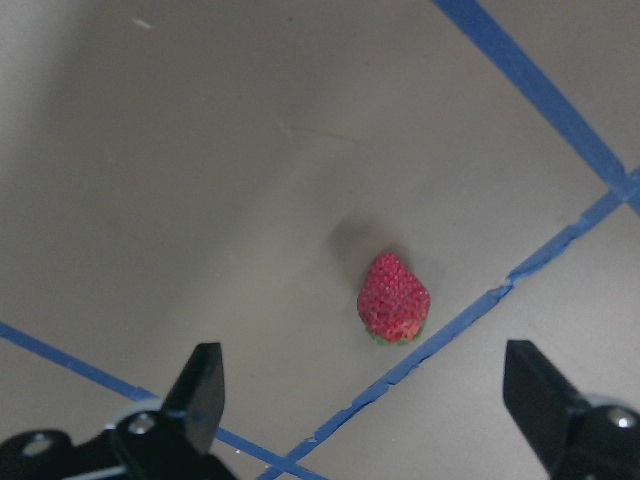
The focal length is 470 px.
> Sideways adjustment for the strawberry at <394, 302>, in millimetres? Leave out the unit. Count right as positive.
15
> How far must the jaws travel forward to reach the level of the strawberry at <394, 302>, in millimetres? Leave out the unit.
37
